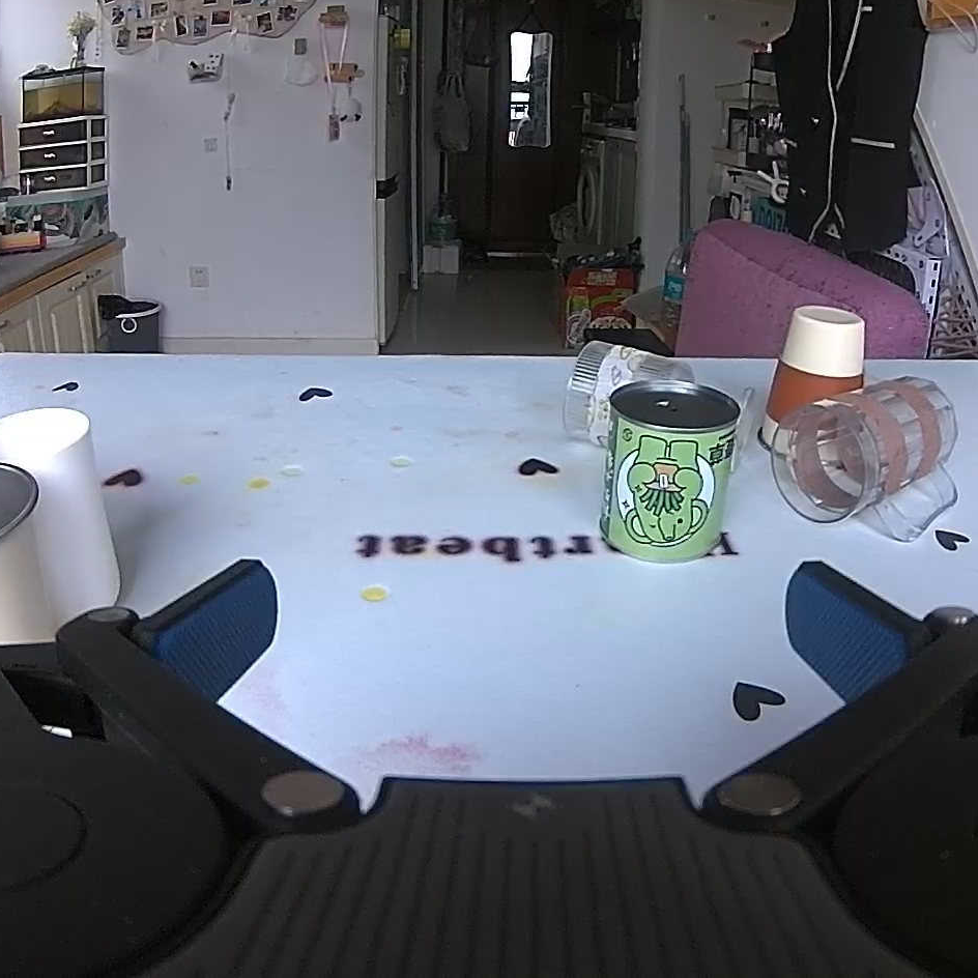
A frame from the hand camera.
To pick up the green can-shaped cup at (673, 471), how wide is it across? 6.9 centimetres
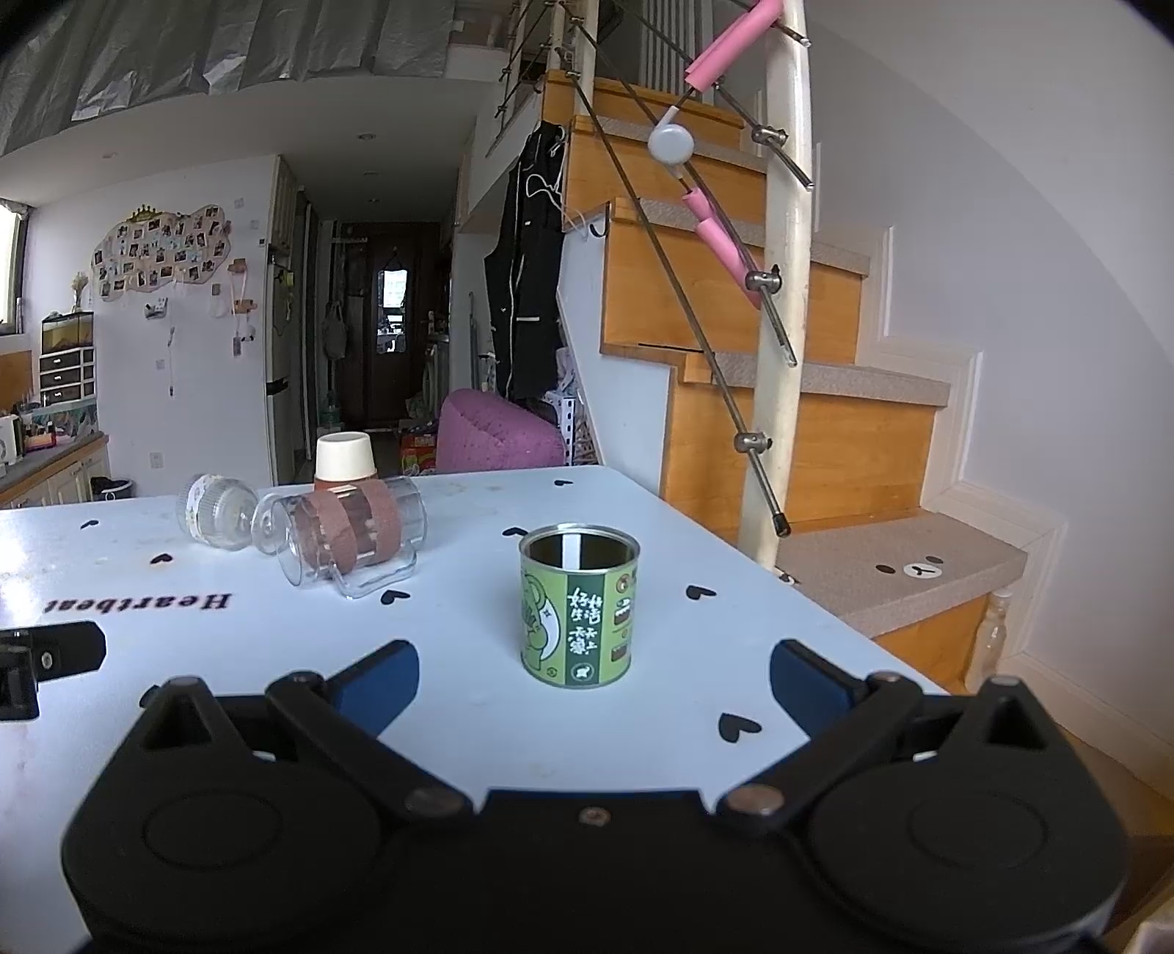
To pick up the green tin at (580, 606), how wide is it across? 6.9 centimetres
